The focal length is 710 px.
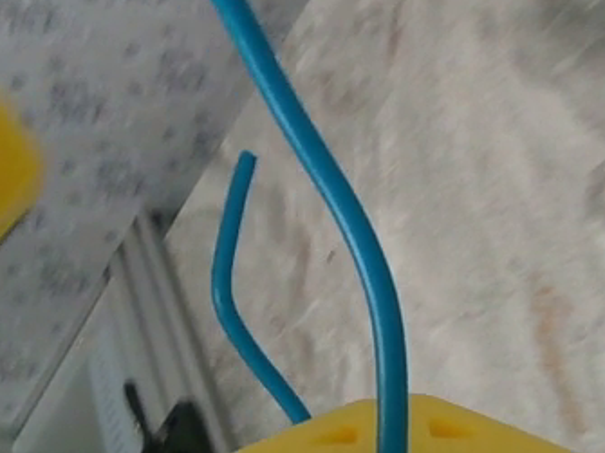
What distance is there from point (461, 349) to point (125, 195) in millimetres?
404

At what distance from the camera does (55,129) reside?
23.31 inches

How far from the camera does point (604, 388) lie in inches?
10.88

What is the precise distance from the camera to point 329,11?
19.63 inches

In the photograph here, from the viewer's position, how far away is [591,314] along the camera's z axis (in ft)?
0.94

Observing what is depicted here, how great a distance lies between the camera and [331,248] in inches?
17.10

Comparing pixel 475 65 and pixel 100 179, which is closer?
pixel 475 65

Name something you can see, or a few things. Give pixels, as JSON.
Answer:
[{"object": "blue cable", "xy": [293, 120]}]

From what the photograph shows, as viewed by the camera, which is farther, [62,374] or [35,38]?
[62,374]

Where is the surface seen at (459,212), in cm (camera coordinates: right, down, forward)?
(8.1, -0.7, 35.8)

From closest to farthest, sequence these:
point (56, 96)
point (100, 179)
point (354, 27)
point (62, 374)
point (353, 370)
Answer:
1. point (353, 370)
2. point (354, 27)
3. point (56, 96)
4. point (100, 179)
5. point (62, 374)

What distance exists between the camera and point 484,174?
1.148 ft

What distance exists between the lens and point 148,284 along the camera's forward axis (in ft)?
2.03

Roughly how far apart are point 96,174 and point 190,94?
0.350 ft

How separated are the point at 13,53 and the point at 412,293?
36.2 cm

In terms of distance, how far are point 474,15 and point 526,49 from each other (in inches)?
1.93

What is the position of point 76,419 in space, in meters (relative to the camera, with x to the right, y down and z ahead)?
(-0.197, 0.169, 0.665)

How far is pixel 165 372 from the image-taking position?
56.0cm
